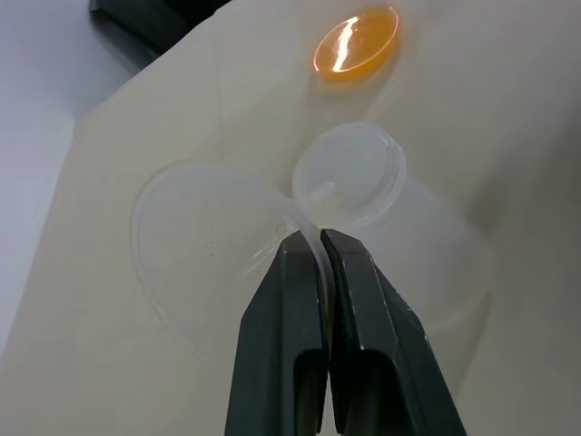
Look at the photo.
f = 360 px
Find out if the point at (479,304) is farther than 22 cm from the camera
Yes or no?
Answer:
No.
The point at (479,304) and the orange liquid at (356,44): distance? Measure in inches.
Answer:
9.7 in.
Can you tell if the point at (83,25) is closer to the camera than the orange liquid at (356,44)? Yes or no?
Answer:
No.
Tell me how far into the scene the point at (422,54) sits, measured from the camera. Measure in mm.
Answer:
279 mm.
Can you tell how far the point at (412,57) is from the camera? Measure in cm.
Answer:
28.3 cm.
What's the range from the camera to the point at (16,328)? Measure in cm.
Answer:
47.0 cm.
